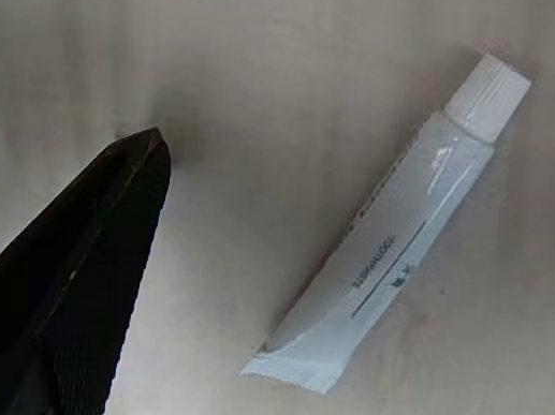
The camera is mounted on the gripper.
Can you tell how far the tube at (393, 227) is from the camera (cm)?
12.9 cm or so.
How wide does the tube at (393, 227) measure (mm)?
15 mm wide.
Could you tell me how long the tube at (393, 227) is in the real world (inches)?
I'd say 3.1 in.
